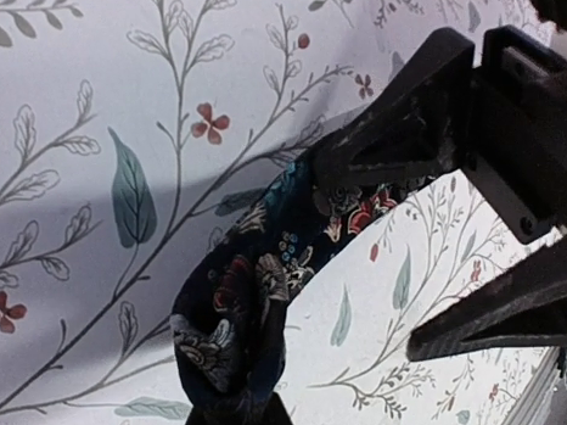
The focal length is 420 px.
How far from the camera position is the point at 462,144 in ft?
0.566

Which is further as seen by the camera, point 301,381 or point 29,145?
point 301,381

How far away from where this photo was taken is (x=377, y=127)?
5.57 inches

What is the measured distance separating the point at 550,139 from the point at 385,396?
0.147 metres

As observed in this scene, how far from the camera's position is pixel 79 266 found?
0.108m

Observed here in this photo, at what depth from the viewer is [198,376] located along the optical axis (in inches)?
3.13

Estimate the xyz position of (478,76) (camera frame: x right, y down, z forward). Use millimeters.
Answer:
(80, -54, 150)

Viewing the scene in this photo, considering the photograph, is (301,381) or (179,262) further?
(301,381)

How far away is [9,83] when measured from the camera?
0.304 feet

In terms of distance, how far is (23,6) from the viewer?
0.304ft

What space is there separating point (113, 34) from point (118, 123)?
0.028m

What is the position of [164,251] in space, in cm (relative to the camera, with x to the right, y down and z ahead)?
(-3.7, 1.2, 12.4)

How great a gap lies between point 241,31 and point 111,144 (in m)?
0.064

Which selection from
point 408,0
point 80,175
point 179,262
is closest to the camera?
point 80,175

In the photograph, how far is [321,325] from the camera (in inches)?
6.60

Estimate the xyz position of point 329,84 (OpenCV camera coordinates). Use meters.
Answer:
(0.020, -0.053, 0.167)

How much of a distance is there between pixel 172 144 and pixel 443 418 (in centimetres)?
24.7

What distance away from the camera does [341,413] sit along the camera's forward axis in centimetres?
17.8

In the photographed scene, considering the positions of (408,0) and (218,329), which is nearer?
(218,329)

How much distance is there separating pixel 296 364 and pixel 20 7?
15.9 cm

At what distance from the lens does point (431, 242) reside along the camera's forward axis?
0.219 meters

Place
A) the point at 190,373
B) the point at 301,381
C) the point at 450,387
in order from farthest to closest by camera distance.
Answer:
the point at 450,387
the point at 301,381
the point at 190,373

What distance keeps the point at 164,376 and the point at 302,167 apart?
0.282 ft
